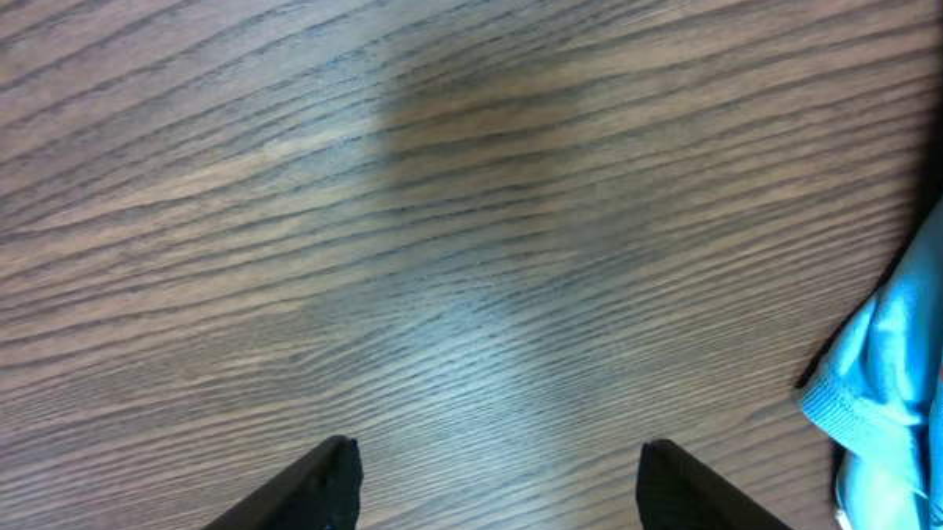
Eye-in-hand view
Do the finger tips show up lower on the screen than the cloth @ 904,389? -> yes
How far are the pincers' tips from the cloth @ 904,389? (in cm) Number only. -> 18.6
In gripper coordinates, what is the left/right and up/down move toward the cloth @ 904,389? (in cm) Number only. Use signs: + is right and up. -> (15.7, -4.9)
